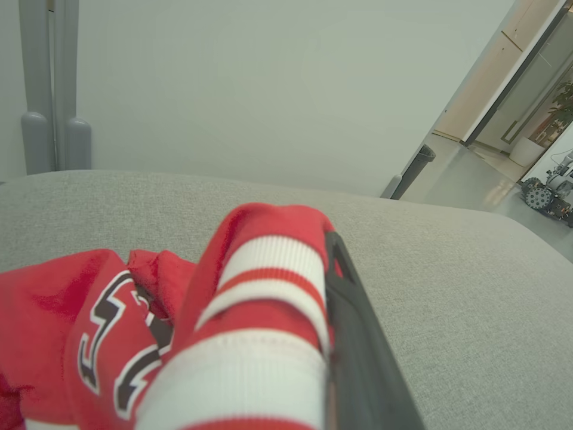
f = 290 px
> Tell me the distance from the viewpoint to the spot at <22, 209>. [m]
roughly 0.258 m
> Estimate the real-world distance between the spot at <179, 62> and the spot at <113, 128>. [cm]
roughly 19.1 cm
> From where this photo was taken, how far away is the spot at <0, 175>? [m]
roughly 0.591 m
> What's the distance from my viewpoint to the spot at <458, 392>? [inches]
roughly 9.3 in
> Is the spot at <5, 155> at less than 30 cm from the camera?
no
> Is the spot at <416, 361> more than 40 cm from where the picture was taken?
no
